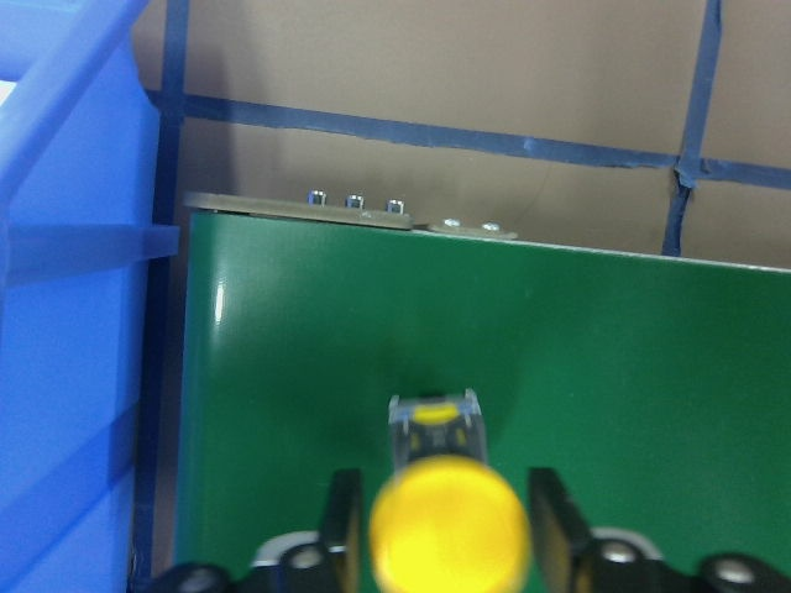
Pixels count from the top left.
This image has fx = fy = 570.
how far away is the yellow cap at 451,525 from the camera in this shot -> Approximately 148 millimetres
